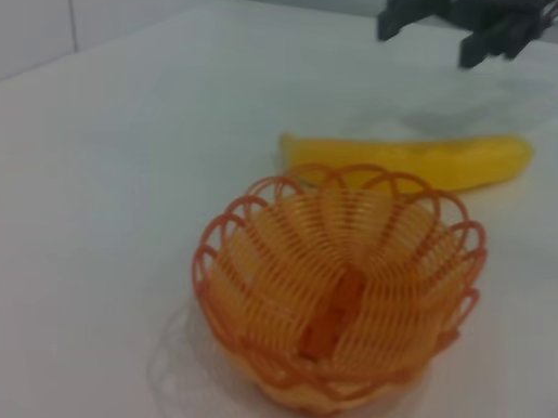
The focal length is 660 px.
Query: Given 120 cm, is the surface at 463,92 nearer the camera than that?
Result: Yes.
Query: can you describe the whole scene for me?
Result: a round orange basket with a looped rim sits on a plain whitish surface, with a reddish-orange piece visible at its bottom. a long yellow object lies just behind it, and blurry dark gripper parts poke in from the top right.
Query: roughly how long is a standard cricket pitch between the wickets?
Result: about 20 metres (22 yards)
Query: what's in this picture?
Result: an orange woven basket sits on a pale surface with a long yellow object behind it and dark gripper parts at the top right.
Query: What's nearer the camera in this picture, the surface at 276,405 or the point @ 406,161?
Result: The surface at 276,405 is nearer.
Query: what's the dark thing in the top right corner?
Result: part of the robot's gripper
